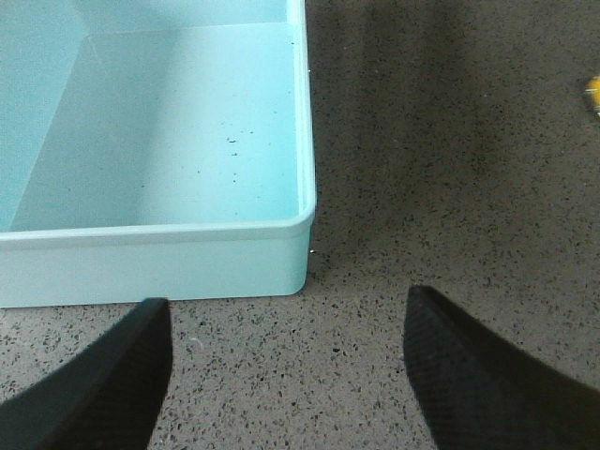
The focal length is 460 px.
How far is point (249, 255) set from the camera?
24.2 centimetres

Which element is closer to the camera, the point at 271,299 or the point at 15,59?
the point at 271,299

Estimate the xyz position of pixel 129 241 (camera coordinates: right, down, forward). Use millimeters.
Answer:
(-83, 18, 224)

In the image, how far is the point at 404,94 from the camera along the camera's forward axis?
15.96 inches

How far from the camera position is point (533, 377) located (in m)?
0.074

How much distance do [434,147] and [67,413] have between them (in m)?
0.341

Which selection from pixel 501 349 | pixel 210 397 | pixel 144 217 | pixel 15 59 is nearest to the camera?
pixel 501 349

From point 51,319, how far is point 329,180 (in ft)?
0.703

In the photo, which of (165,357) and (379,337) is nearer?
(165,357)

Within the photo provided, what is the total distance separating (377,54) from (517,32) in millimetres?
136

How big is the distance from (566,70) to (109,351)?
0.445 meters

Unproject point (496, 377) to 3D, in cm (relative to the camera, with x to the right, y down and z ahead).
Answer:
(3.2, 2.8, 7.5)

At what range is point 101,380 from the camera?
0.251 ft

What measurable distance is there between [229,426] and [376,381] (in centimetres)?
8.8

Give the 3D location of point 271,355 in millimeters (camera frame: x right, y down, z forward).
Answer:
(-18, 92, 281)

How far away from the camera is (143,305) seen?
10.5 cm

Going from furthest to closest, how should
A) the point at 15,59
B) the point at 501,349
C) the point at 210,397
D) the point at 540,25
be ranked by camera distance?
the point at 540,25
the point at 15,59
the point at 210,397
the point at 501,349

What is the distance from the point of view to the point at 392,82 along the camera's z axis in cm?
41.5

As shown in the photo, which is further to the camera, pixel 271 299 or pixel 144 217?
pixel 144 217

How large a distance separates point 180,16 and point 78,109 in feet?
0.463

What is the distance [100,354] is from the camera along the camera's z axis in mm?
84

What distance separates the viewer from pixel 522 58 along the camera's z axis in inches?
16.57

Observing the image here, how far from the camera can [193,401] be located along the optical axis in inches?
10.59
